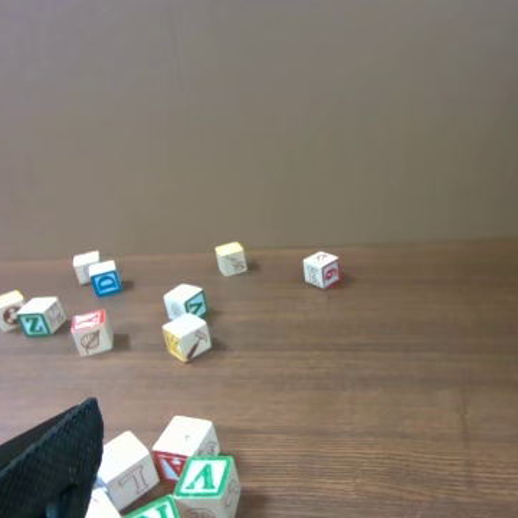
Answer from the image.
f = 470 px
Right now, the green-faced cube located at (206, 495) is 20.9 centimeters from the gripper tips.
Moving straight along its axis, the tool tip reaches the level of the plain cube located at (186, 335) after 28.1 centimeters.
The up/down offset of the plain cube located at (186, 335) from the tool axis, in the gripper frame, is 16.7 centimeters down.
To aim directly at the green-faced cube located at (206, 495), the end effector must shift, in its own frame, down.
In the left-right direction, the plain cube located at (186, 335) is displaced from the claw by 13.0 centimeters to the left.
